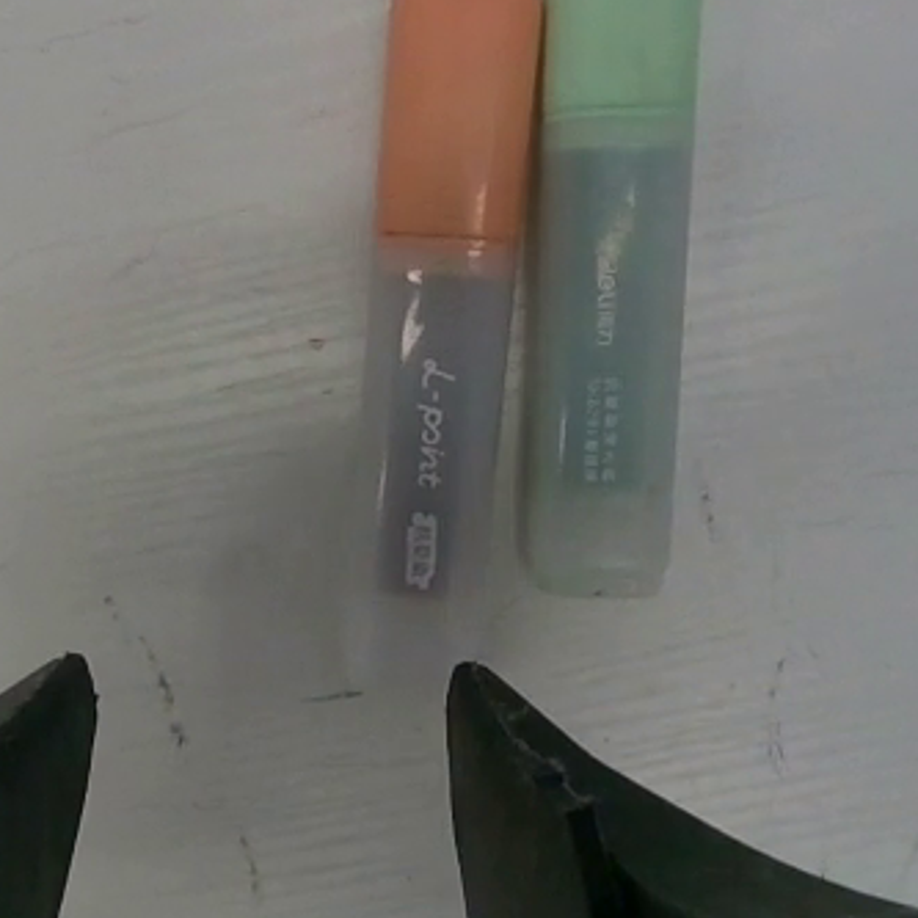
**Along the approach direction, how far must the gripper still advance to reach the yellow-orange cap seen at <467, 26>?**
It's 8.6 cm.

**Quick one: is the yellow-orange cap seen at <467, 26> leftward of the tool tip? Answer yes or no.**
No

